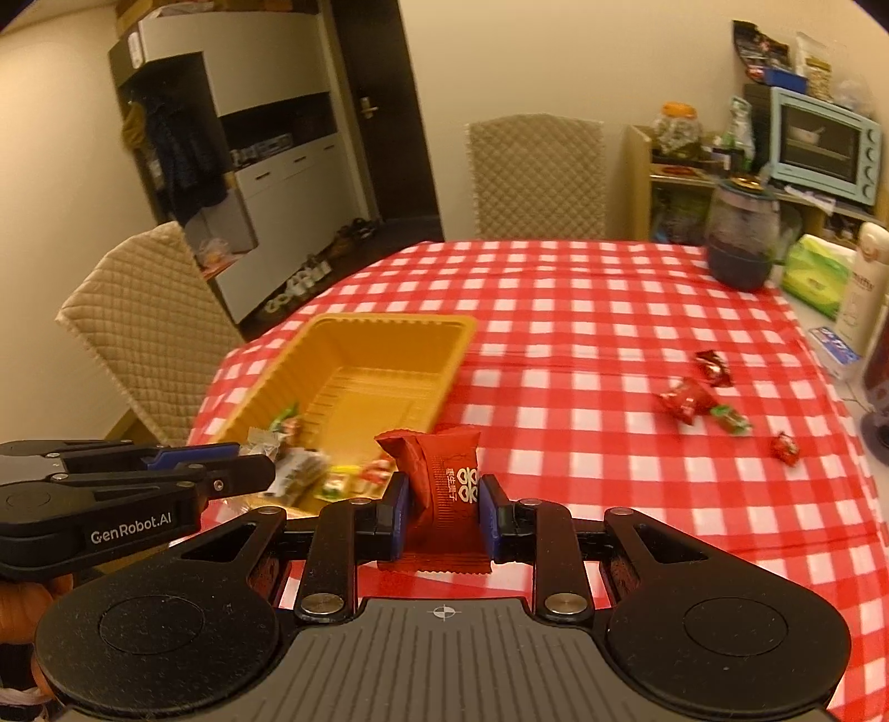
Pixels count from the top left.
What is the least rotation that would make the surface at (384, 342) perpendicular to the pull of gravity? 75 degrees
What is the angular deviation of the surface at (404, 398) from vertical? 89 degrees
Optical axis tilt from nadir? 53 degrees
